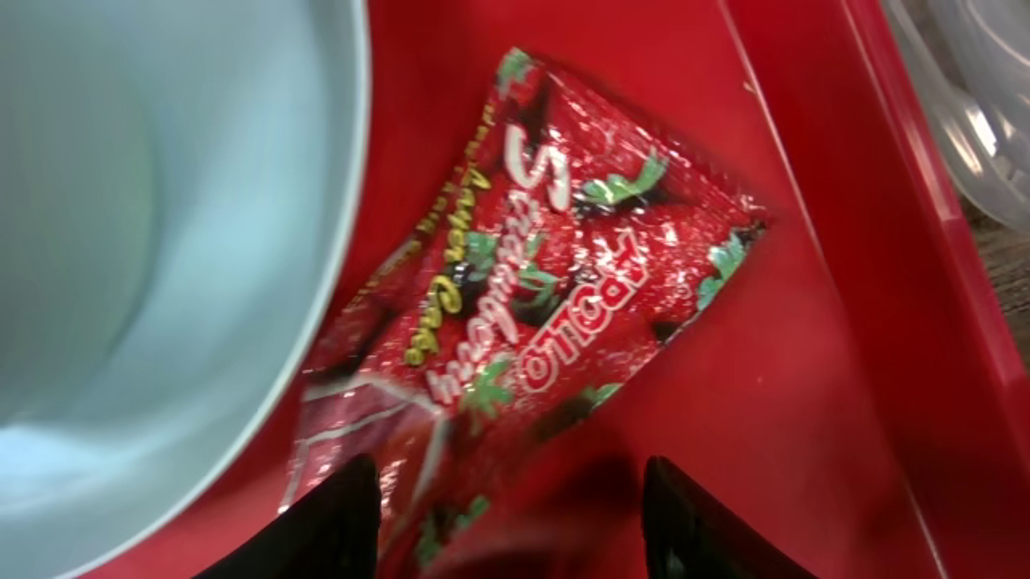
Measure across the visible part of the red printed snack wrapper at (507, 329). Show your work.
Physical span ~ 8.7 cm
Edges: (383, 515), (648, 121)
Apparent span = sqrt((648 - 383)**2 + (515 - 121)**2) = 475 px
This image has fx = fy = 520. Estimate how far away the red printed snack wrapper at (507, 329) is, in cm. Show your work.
Depth = focal length * physical span / apparent span = 520 * 8.7 / 475 = 9.5 cm
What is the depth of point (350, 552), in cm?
8.0
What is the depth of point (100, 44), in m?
0.109
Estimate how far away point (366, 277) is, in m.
0.104
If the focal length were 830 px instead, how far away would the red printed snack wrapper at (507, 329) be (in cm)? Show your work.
Depth = focal length * physical span / apparent span = 830 * 8.7 / 475 = 15.2 cm
